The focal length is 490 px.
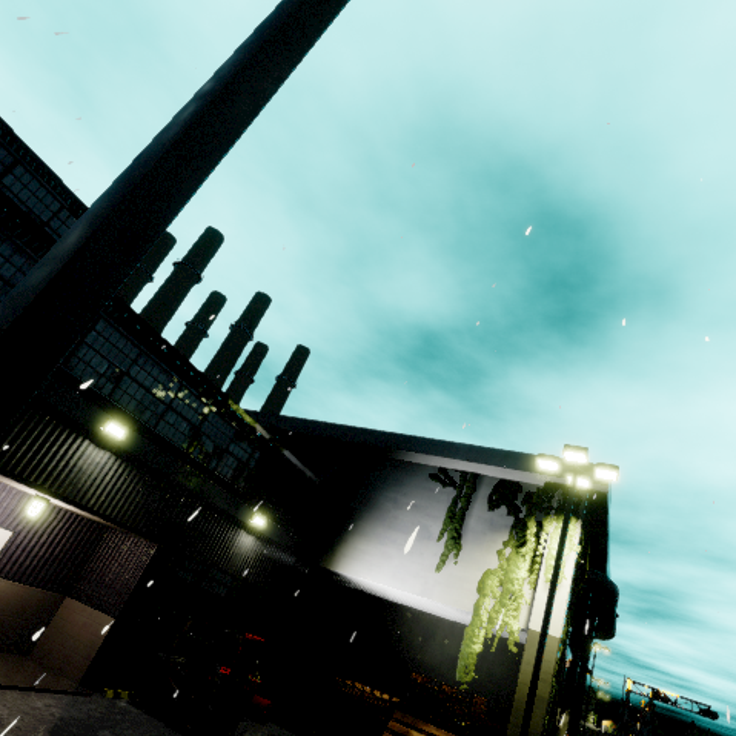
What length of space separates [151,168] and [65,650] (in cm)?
1439

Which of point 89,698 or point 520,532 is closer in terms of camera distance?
point 89,698

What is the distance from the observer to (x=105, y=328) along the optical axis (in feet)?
39.2

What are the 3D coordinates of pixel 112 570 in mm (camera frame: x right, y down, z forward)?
(-6607, 5429, 13203)

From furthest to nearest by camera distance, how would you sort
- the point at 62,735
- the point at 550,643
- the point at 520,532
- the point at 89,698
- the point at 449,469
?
the point at 449,469, the point at 520,532, the point at 550,643, the point at 89,698, the point at 62,735

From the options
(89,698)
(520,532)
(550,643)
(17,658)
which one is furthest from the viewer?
(520,532)

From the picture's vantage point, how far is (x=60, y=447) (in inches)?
436

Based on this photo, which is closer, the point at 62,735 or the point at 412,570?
the point at 62,735

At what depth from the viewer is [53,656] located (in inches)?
483

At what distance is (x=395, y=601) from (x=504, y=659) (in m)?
5.13

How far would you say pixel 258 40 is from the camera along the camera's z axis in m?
2.51

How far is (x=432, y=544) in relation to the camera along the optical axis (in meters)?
17.5

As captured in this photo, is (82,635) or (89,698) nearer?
(89,698)

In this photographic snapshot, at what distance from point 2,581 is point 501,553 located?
548 inches

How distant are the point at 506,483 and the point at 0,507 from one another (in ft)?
48.8

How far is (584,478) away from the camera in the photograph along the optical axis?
15.0 metres

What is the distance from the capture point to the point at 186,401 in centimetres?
1388

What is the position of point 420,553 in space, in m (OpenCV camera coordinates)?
(2.00, 6.96, 17.46)

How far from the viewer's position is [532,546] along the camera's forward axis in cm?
1596

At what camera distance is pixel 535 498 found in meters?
16.9

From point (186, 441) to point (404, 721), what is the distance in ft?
31.0

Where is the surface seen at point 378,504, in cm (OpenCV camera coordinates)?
(52, 563, 1940)

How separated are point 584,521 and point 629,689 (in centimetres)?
4412
